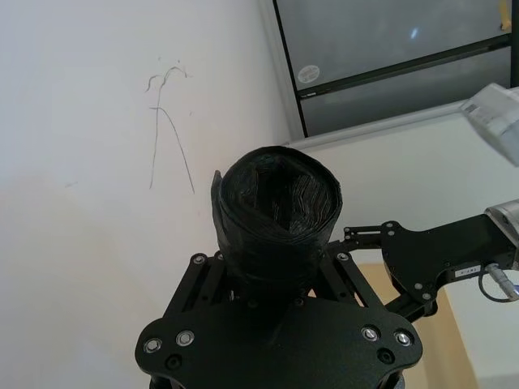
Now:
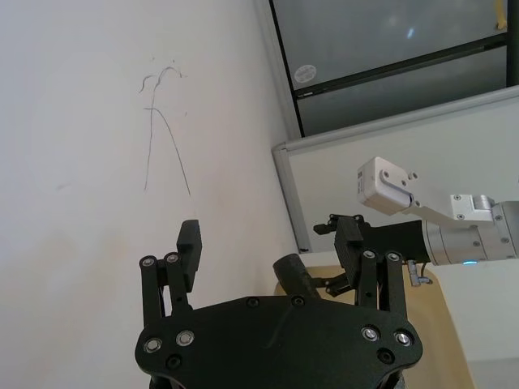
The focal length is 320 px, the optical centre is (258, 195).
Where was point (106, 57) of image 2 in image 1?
[113, 57]
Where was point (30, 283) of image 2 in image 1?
[39, 278]
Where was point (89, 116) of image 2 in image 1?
[96, 115]
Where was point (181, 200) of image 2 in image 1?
[185, 199]
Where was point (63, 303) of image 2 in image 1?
[71, 299]
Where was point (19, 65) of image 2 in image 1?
[29, 64]
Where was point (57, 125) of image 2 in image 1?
[65, 123]
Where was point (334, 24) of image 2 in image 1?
[338, 25]
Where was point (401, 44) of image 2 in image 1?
[405, 44]
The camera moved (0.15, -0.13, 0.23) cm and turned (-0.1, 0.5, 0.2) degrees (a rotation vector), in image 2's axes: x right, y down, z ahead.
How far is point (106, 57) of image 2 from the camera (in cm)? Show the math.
Same point in image 1: (113, 57)
Lens distortion: small
Corrected for the turn = (113, 57) rotated by (0.1, -0.5, -0.2) degrees = (109, 56)
Parallax in x = 109 − 106 = 3 px, too small to triangulate
Depth by eye ≈ 25.5 cm
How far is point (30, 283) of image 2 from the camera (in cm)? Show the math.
Same point in image 1: (39, 278)
Lens distortion: small
Corrected for the turn = (39, 278) rotated by (0.1, -0.5, -0.2) degrees = (35, 279)
Parallax in x = 35 − 30 = 5 px, too small to triangulate
Depth by eye ≈ 17.3 cm
